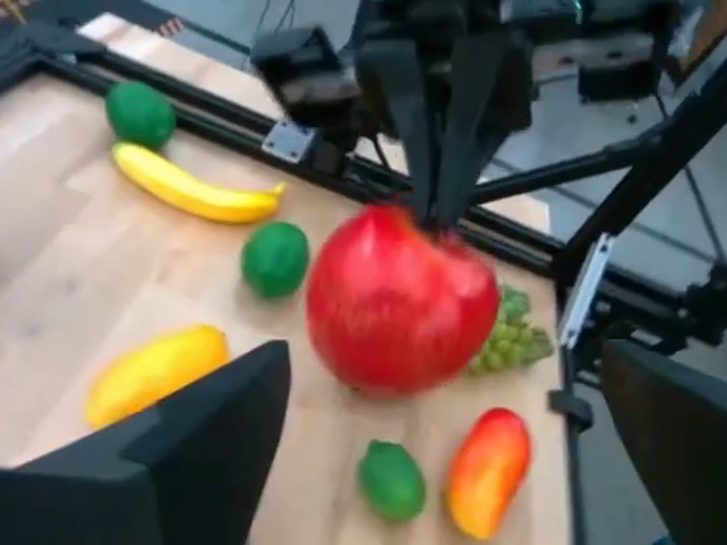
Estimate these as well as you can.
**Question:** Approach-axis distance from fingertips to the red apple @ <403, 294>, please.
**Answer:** I'd say 63 millimetres.

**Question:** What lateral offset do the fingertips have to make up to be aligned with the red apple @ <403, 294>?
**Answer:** I'd say 9 millimetres to the left.

